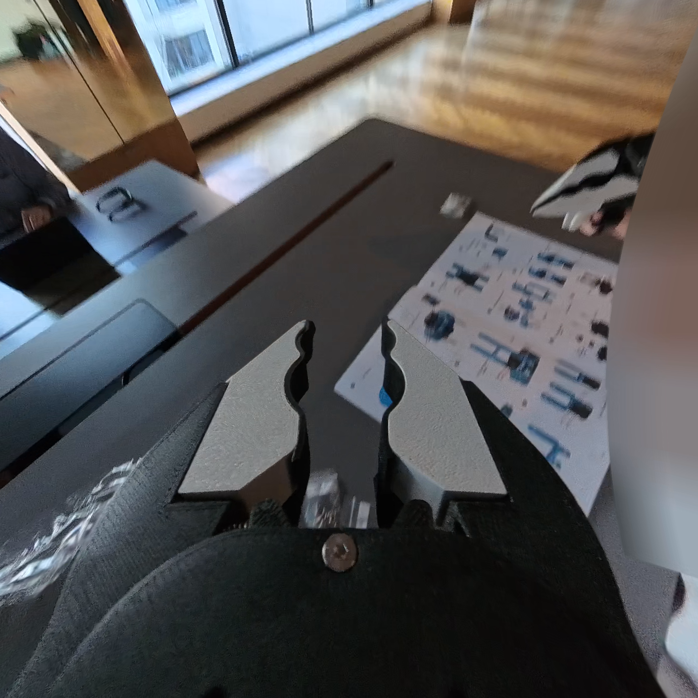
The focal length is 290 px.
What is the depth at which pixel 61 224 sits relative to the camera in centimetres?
107.5

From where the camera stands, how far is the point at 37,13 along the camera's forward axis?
5.308ft

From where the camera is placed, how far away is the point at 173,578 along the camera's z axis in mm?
47

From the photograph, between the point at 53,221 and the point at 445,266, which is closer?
the point at 445,266

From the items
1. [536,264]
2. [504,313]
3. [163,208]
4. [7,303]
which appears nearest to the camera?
[504,313]

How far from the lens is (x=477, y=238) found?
1.605 feet

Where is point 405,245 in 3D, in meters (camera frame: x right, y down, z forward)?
(0.094, -0.172, 0.486)

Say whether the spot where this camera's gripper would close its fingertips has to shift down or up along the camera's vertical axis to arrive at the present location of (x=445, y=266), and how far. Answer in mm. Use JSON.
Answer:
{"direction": "up", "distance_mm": 115}

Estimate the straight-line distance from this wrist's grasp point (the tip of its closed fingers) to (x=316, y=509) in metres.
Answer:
0.228

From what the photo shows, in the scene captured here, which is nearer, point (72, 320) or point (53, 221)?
point (72, 320)

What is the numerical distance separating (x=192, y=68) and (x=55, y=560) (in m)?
4.093

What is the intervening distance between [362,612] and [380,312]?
0.390 meters

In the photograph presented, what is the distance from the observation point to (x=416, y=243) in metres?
0.490

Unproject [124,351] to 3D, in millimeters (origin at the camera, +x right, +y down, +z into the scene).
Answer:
(-309, 3, 403)

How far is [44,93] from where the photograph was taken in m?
1.775

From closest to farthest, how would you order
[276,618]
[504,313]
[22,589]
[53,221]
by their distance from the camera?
[276,618]
[22,589]
[504,313]
[53,221]

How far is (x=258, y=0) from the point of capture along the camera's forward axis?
9.778 ft

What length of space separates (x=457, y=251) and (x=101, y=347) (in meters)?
0.547

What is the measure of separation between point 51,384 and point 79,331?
0.083 meters

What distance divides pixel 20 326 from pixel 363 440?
143.6cm

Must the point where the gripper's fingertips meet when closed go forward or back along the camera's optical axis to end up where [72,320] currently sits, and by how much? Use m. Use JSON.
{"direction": "forward", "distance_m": 0.279}

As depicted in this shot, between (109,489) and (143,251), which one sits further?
(143,251)

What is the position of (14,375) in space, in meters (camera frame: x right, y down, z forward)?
(-0.446, 0.036, 0.390)

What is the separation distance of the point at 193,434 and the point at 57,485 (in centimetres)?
39.0

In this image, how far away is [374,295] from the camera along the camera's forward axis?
0.437 meters

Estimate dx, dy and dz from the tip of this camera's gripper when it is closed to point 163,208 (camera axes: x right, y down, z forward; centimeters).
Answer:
(-88.4, -65.5, 124.3)

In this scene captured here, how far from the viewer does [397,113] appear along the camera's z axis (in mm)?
3197
